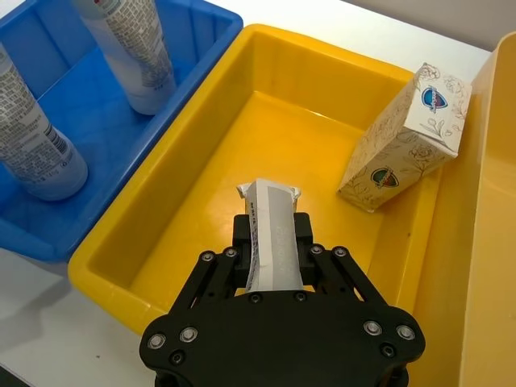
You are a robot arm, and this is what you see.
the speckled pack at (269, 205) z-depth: 15 centimeters
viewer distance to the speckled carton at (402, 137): 18 centimeters
